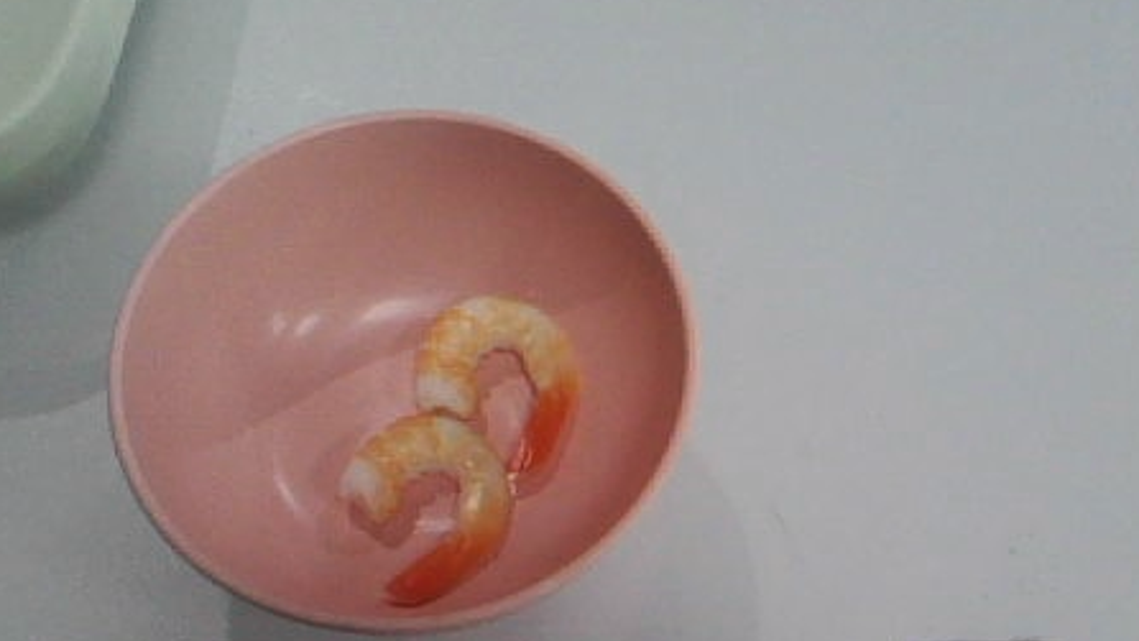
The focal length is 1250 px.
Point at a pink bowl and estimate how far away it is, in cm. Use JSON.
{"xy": [279, 305], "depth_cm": 33.0}
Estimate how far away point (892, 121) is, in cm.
39.5
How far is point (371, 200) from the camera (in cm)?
33.0
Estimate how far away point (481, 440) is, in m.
0.333
